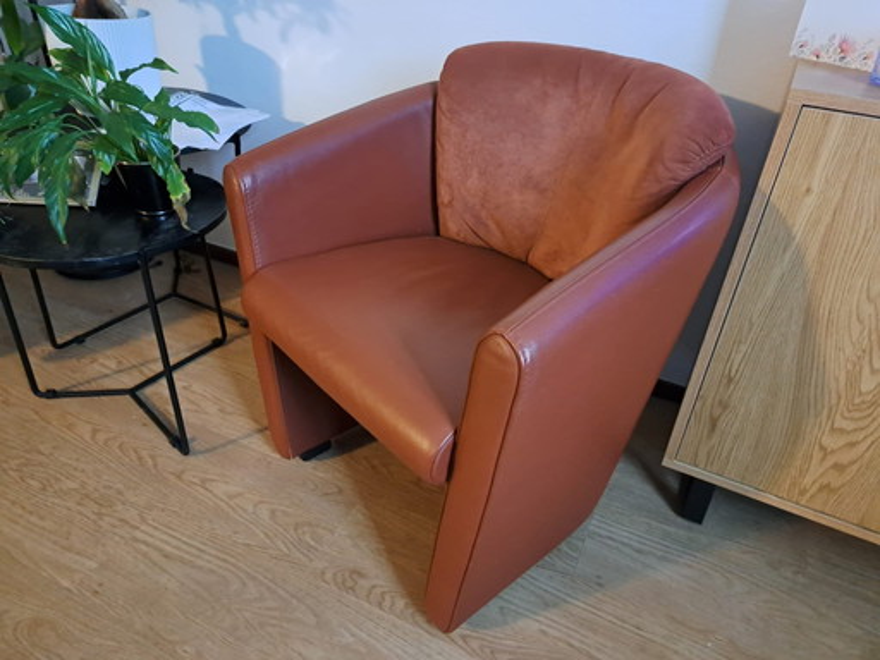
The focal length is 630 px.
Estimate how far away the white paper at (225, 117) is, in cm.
141.8
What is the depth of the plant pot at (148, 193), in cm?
119.8
